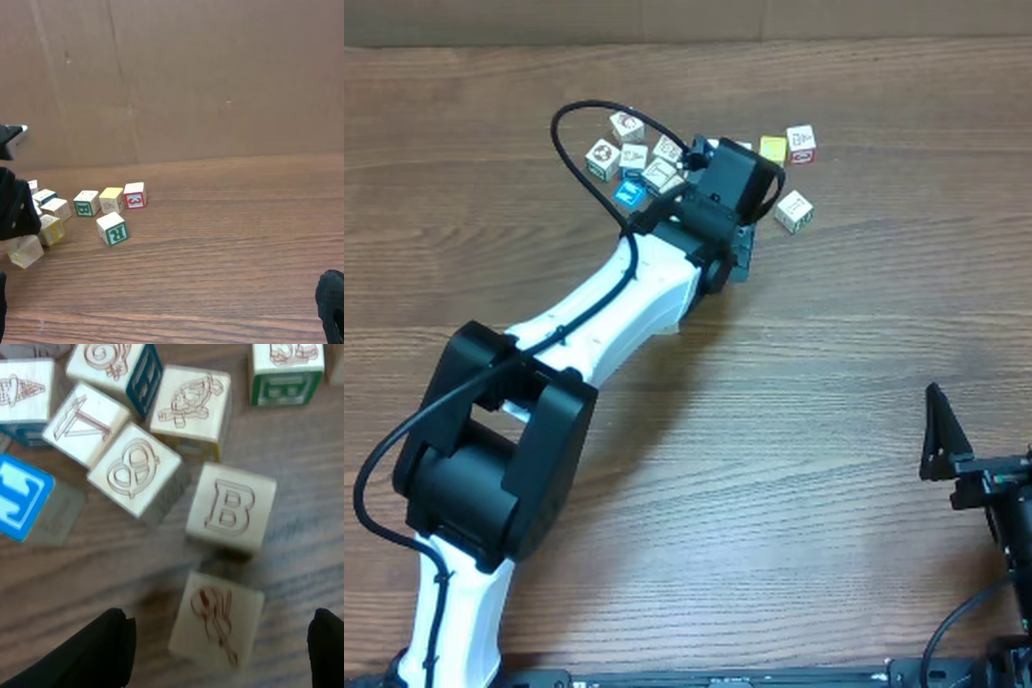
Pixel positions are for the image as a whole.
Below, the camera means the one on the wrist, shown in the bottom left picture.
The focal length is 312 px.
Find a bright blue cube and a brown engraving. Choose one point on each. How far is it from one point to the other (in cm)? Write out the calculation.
Bright blue cube: pixel (11, 496), depth ≈ 13.0 cm
Brown engraving: pixel (216, 616), depth ≈ 11.7 cm
Difference across the image ≈ 9.8 cm
Depth difference = 13.0 − 11.7 = 1.3 cm
Straight-line distance = √(difference across the image² + depth difference²) = √(9.8² + 1.3²) = 9.9 cm
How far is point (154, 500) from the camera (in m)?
0.127
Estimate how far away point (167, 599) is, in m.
0.147
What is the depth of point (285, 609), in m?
0.142
